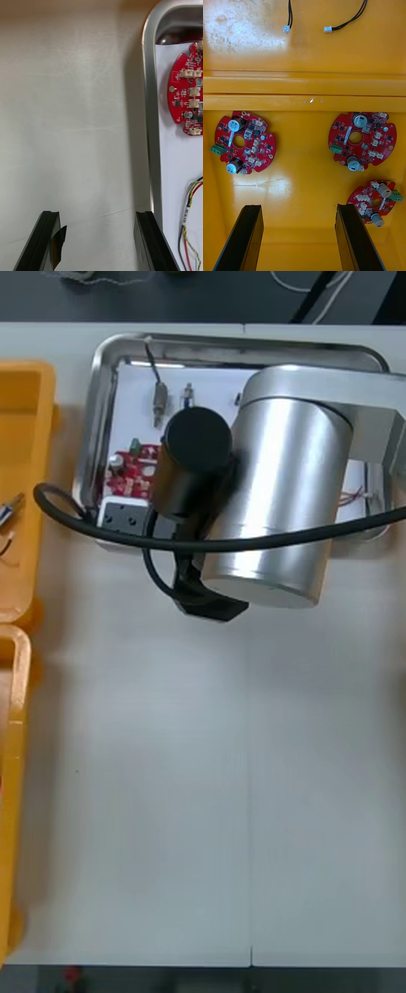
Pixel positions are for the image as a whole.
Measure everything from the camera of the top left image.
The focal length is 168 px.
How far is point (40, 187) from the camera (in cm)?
15.8
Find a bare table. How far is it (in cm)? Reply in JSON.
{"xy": [72, 110], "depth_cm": 15.5}
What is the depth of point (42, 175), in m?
0.157
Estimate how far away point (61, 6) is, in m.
0.141
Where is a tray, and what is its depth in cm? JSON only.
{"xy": [148, 127], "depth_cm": 16.6}
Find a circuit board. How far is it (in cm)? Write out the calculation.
Position in the image: (185, 89)
Endpoints: (185, 53), (185, 133)
Size in the image = 133 - 53 = 80 px
Actual size ≈ 7.5 cm
Depth = focal length · actual size / size in the image = 168 · 7.5 / 80 = 15.8 cm
